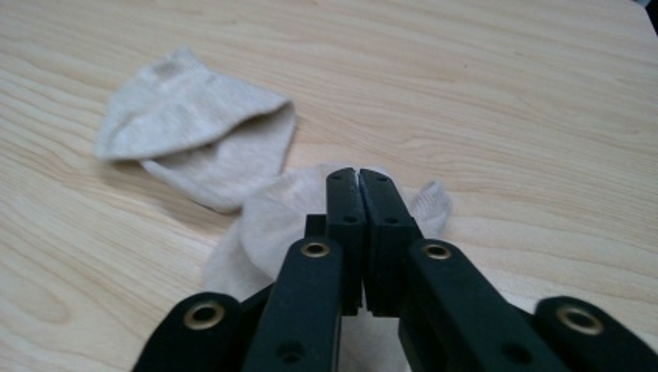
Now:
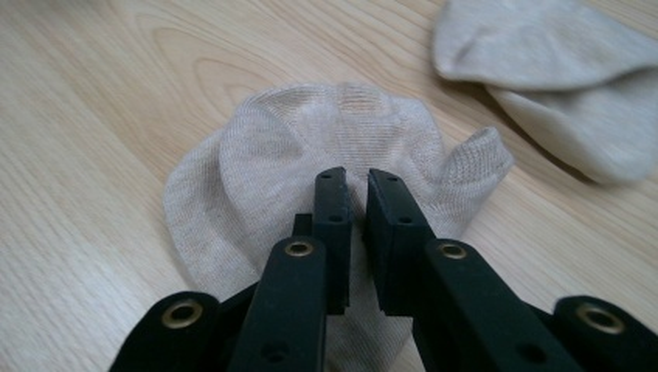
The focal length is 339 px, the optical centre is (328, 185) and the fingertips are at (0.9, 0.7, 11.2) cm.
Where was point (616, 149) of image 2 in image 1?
[231, 184]
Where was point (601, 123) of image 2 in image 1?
[229, 164]
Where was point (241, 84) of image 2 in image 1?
out of view
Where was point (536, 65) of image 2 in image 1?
[166, 135]
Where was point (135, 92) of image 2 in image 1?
out of view
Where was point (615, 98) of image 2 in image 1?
[246, 141]
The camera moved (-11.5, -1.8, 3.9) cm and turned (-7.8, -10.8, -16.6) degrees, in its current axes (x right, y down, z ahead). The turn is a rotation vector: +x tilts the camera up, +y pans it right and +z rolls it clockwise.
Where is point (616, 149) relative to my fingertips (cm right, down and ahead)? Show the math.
Same point in image 1: (231, 184)
Lens distortion: small
With the camera's turn undone = (231, 184) rotated by (7.8, 10.8, 16.6) degrees = (306, 121)
Disparity in x = 306 - 616 = -310 px
Pixels from centre = 306 - 328 = -22 px
Depth = (focal length * move right - pixels from centre * move ahead) / disparity = (339 * (-11.5) - (-22) * 3.9) / (-310) = (-3898.5 - (-85.8)) / (-310) = -3812.7 / (-310) = 12.3 cm
Right of the camera: about 10.6 cm
Down from the camera: about -1.3 cm
From the fingertips = (right, down, depth) - fingertips = (10.6, -1.3, 12.3) - (0.9, 0.7, 11.2) = (9.7, -2.0, 1.1) cm
Would the fingertips close on that exact spot? no
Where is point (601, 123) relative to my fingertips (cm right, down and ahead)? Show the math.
Same point in image 1: (229, 164)
Lens distortion: small
With the camera's turn undone = (229, 164) rotated by (7.8, 10.8, 16.6) degrees = (310, 101)
Disparity in x = 310 - 601 = -291 px
Pixels from centre = 310 - 328 = -18 px
Depth = (focal length * move right - pixels from centre * move ahead) / disparity = (339 * (-11.5) - (-18) * 3.9) / (-291) = (-3898.5 - (-70.2)) / (-291) = -3828.3 / (-291) = 13.2 cm
Right of the camera: about 10.8 cm
Down from the camera: about -2.5 cm
From the fingertips = (right, down, depth) - fingertips = (10.8, -2.5, 13.2) - (0.9, 0.7, 11.2) = (9.9, -3.2, 2.0) cm
Would the fingertips close on that exact spot? no
